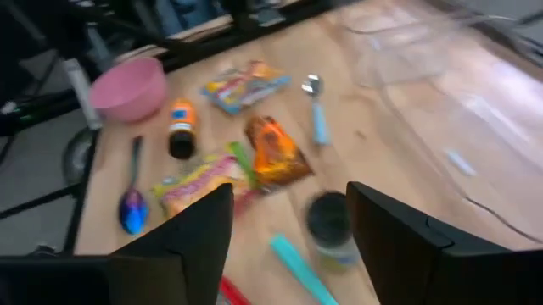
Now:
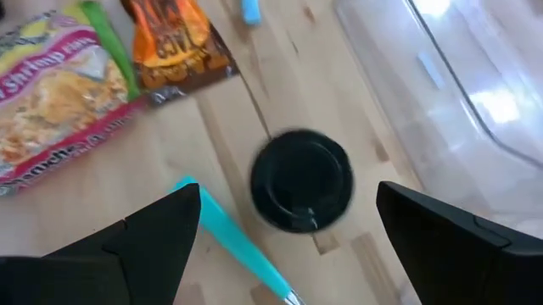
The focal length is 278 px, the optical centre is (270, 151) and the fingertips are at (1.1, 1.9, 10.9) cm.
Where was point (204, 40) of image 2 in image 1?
[293, 156]
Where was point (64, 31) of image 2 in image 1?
[222, 157]
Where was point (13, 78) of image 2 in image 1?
[201, 180]
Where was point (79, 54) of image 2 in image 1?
[228, 168]
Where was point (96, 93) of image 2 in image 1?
[235, 186]
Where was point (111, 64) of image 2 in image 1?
[243, 172]
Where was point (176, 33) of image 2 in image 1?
[277, 153]
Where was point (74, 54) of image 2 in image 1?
[226, 168]
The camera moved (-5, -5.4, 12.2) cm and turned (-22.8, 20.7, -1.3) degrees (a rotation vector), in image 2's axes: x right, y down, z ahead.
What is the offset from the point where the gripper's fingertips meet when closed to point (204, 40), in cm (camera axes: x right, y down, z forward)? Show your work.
Match in image 1: (293, 156)
Lens distortion: small
Corrected for the turn = (293, 156) rotated by (22.8, -20.7, 1.3) degrees = (188, 36)
Parallax in x = 188 − 204 = -16 px
Pixels from centre = 188 − 270 = -82 px
Depth = (focal length × move right − pixels from centre × move ahead) ÷ parallax = (278 × (-5) − (-82) × 12.2) ÷ (-16) = (-1390 − (-1000.4)) ÷ (-16) = -389.6 ÷ (-16) = 24.4 cm
Right of the camera = (x − centre x) × depth ÷ focal length = (204 − 270) × 24.4 ÷ 278 = -5.8 cm
Down from the camera = (y − centre y) × depth ÷ focal length = (40 − 151) × 24.4 ÷ 278 = -9.7 cm
From the fingertips = (right, down, depth) − fingertips = (-5.8, -9.7, 24.4) − (1.1, 1.9, 10.9) = (-6.9, -11.6, 13.5) cm
Between the fingers? no
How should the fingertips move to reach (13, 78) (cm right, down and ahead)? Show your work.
Match in image 1: (201, 180)
Lens distortion: small
Corrected for the turn = (201, 180) rotated by (22.8, -20.7, 1.3) degrees = (71, 57)
Parallax in x = 71 − 13 = 58 px
Pixels from centre = 71 − 270 = -199 px
Depth = (focal length × move right − pixels from centre × move ahead) ÷ parallax = (278 × (-5) − (-199) × 12.2) ÷ 58 = (-1390 − (-2427.8)) ÷ 58 = 1037.8 ÷ 58 = 17.9 cm
Right of the camera ≈ -16.7 cm
Down from the camera ≈ -4.8 cm
From the fingertips = (right, down, depth) − fingertips = (-16.7, -4.8, 17.9) − (1.1, 1.9, 10.9) = (-17.8, -6.7, 7.0) cm
Between the fingers? no
